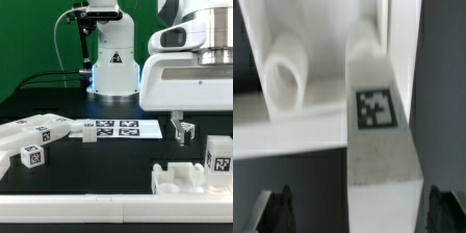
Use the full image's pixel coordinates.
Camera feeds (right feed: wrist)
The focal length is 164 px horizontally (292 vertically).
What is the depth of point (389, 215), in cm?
7.8
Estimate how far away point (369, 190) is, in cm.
7.1
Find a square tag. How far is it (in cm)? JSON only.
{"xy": [374, 107], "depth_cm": 9.1}
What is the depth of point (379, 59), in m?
0.114
